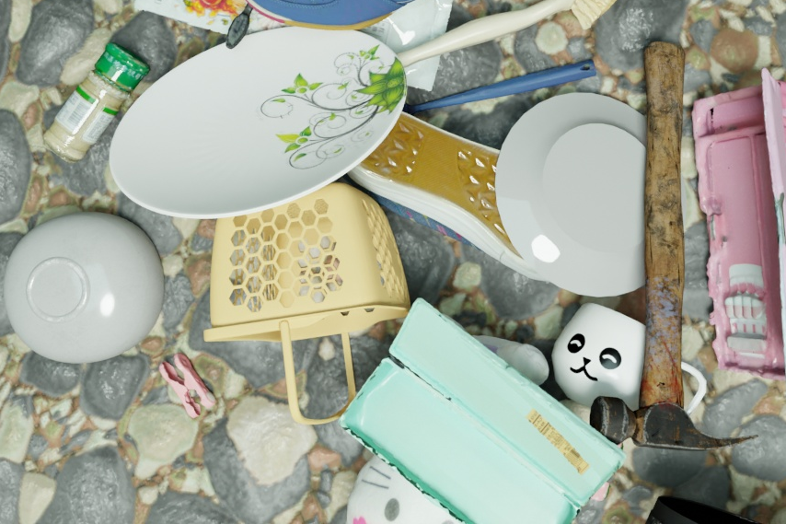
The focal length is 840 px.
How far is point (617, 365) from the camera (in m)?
0.635
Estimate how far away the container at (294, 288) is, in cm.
65.4
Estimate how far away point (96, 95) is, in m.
0.724
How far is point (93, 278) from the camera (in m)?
0.694
